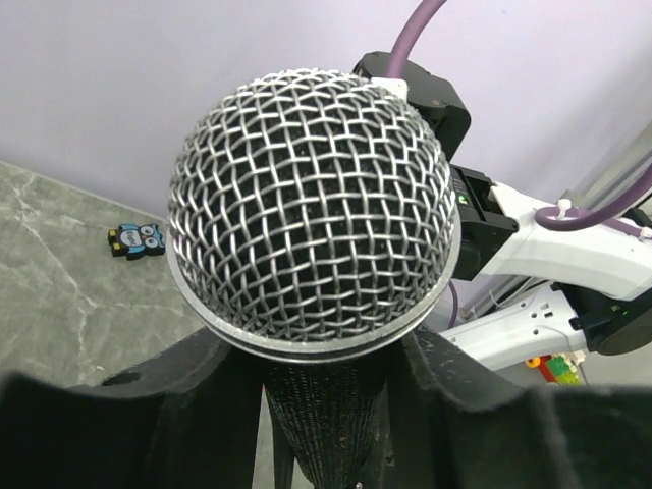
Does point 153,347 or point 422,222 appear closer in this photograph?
point 422,222

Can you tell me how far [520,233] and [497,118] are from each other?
354 millimetres

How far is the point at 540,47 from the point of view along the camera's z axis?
545mm

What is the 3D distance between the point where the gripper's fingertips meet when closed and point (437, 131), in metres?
0.146

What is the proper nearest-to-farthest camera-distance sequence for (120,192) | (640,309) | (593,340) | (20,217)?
(640,309), (593,340), (20,217), (120,192)

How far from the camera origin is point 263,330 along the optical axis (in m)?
0.082

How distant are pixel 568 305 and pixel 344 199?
1.453 feet

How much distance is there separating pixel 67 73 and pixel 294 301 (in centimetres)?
66.9

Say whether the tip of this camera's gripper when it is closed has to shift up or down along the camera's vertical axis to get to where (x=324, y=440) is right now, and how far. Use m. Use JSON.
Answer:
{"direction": "down", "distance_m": 0.044}

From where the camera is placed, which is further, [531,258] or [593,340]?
[593,340]

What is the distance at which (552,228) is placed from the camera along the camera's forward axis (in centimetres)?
32.2

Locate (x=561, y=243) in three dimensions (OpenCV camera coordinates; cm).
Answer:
(18.4, 0.0, 33.3)

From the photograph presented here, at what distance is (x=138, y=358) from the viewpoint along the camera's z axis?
548 mm

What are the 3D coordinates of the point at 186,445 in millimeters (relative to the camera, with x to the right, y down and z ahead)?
(-20, 29, 63)

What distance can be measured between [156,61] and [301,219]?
60.1 centimetres

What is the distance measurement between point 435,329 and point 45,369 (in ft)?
1.952

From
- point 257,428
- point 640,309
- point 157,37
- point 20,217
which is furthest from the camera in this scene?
point 20,217

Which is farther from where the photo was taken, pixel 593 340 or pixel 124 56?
pixel 124 56

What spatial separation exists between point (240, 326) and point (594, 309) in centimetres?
43.7

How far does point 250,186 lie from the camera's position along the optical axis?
0.076 metres

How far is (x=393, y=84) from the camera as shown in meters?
0.215

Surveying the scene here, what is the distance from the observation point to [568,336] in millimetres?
427

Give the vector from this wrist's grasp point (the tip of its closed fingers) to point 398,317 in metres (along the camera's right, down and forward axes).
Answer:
(0.012, -0.004, -0.066)

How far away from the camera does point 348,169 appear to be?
0.247 feet

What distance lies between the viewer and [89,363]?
1.710ft

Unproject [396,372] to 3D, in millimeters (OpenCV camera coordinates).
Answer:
(15, 27, 93)

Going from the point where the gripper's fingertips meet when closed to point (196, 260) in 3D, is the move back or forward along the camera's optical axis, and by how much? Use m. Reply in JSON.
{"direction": "back", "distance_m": 0.068}
